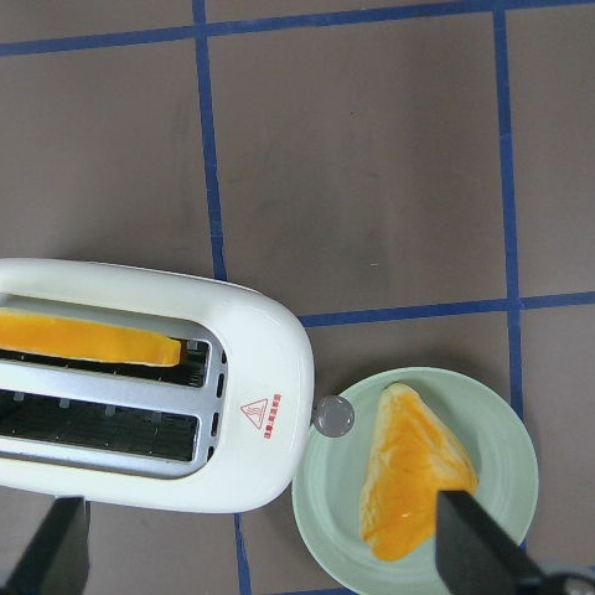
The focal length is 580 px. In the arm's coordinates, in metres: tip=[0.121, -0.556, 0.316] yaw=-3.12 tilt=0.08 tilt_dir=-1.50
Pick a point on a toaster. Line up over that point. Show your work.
Toaster: pixel (202, 434)
Spot straight below the gripper: (238, 395)
Gap right in the image ≈ -0.020 m
Gap up in the image ≈ -0.023 m
Image right, in the arm's axes = (cos(yaw), sin(yaw)) = (cos(-3.12), sin(-3.12)) = (-1.000, -0.022)
Image up, in the arm's axes = (-sin(yaw), cos(yaw)) = (0.022, -1.000)
Move = gap right × image right + gap up × image up = -0.020 × (-1.000, -0.022) + (-0.023) × (0.022, -1.000) = (0.019, 0.023) m
Goal = tip + move = (0.121, -0.556) + (0.019, 0.023) = (0.140, -0.533) m
Distance to move = √(0.019² + 0.023²) = 0.030 m
Lined up already (within 0.02 m)? 0.030 ≥ 0.02, so no
